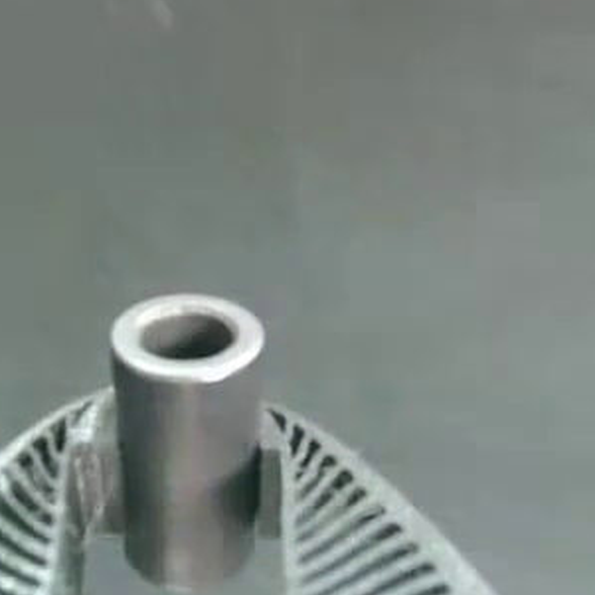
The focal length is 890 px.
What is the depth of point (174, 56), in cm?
30.7
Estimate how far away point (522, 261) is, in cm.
29.8
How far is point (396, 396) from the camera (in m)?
0.264
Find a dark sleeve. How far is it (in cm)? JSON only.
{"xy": [184, 445], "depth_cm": 11.3}
